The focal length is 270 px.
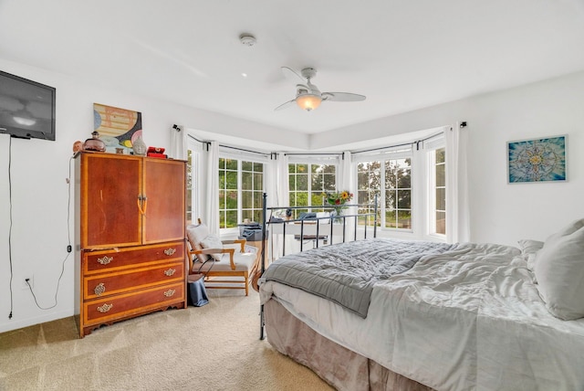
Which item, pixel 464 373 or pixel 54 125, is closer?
pixel 464 373

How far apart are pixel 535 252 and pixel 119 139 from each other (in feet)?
13.1

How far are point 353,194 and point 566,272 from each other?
4.07 metres

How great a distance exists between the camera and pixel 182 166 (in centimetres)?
295

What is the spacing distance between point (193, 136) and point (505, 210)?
4.20 metres

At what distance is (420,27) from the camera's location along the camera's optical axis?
1.96 meters

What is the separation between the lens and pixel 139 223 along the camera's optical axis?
2.63m

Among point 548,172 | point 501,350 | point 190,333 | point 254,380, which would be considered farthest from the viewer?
point 548,172

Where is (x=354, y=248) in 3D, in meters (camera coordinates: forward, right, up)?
(2.38, 0.56, -0.47)

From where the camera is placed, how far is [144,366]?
1904 millimetres

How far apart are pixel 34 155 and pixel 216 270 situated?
2118mm

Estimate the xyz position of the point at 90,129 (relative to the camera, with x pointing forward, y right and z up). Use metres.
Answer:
(2.90, -2.18, 0.72)

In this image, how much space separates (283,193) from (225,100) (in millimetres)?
2299

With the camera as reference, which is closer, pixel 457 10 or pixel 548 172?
pixel 457 10

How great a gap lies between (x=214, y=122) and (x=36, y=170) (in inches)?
80.7

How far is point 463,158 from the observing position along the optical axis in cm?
333

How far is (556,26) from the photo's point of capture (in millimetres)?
1930

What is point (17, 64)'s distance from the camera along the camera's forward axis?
2.47 metres

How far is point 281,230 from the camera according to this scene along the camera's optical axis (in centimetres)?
434

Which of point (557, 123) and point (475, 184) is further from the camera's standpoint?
point (475, 184)

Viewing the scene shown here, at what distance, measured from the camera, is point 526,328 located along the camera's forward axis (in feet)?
3.44

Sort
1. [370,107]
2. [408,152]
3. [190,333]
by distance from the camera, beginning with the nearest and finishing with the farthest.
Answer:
[190,333]
[370,107]
[408,152]

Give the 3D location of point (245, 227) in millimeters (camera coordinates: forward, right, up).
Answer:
(4691, -824, -552)
